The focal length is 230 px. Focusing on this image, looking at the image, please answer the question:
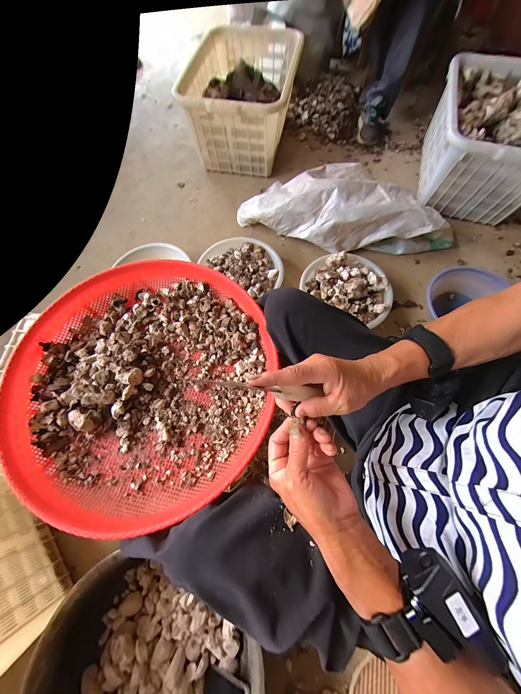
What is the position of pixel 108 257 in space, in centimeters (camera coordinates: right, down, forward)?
(-61.8, -36.5, 94.0)

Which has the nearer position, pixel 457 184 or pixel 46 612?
pixel 46 612

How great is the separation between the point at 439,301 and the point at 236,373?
0.842 metres

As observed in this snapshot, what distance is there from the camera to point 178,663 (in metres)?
0.507

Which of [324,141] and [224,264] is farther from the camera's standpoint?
[324,141]

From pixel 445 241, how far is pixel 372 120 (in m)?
0.763

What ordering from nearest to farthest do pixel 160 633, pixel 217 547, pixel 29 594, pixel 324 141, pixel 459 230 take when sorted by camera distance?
pixel 217 547, pixel 29 594, pixel 160 633, pixel 459 230, pixel 324 141

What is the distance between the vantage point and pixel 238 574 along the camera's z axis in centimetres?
27.7

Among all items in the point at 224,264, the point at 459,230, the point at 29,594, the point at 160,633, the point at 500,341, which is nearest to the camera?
the point at 500,341

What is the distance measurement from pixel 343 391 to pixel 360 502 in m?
0.210

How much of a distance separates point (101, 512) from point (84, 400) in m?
0.191

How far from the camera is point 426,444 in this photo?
272 millimetres

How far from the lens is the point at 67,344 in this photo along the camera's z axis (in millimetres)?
492

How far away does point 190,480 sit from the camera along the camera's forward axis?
1.357 feet

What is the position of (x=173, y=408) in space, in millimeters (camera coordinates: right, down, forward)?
(-173, 123, 462)

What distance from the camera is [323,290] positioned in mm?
798

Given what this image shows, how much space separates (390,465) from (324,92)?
69.35 inches

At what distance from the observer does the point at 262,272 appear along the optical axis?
33.01 inches

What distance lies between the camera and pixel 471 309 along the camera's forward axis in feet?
0.865

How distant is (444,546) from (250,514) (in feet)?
0.717

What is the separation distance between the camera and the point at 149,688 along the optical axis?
506 mm

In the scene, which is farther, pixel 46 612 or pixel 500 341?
pixel 46 612

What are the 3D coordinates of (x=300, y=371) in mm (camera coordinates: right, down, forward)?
(40, 24, 230)
